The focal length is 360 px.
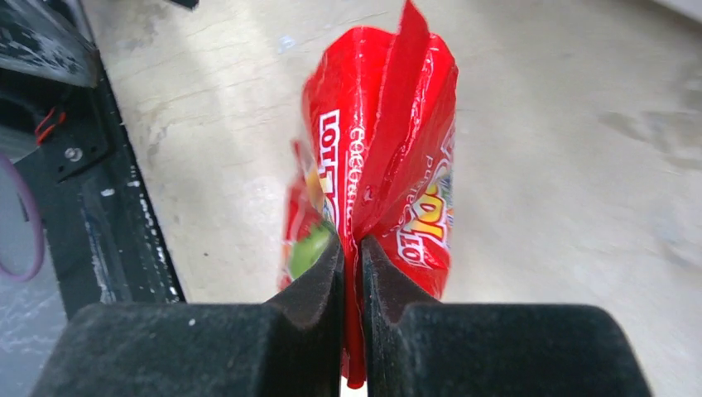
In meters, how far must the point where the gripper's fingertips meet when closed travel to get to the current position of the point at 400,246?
0.019

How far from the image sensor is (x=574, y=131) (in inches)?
10.34

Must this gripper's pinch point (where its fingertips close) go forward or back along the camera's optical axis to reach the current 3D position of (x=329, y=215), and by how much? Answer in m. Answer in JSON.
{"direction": "back", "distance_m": 0.018}

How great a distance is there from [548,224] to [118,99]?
41.2cm

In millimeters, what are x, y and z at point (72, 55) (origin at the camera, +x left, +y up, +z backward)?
(93, 48, -115)

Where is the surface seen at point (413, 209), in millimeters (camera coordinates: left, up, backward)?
(-24, -2, -159)

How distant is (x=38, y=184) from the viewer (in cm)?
35.7

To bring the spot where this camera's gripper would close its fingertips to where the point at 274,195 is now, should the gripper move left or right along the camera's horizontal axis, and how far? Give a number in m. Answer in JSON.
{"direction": "left", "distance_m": 0.070}

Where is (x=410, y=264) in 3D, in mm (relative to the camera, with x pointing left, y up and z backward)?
(-22, -25, -149)

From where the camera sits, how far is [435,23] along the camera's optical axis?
0.297 metres

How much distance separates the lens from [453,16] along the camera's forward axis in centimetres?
29.5

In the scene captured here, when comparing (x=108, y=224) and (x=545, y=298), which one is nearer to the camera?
(x=545, y=298)

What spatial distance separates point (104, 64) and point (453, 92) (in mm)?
387

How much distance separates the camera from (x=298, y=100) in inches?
12.42

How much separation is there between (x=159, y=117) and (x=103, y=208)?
10.1 cm

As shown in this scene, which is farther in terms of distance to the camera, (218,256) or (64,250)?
(64,250)

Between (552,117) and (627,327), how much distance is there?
6.10 inches

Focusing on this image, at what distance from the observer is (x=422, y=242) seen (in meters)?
0.156

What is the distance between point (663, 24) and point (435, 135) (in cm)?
24.1

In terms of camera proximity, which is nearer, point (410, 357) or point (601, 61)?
point (410, 357)

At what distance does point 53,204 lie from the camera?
349 millimetres

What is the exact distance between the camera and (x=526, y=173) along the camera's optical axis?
0.874 ft

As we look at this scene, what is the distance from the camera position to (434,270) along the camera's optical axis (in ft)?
0.508

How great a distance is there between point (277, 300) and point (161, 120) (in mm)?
332

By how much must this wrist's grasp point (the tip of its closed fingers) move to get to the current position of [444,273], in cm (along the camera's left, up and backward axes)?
(-4.0, -1.5, -0.8)

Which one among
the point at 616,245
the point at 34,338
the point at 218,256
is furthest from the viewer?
the point at 34,338

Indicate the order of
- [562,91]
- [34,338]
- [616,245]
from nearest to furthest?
[616,245] → [562,91] → [34,338]
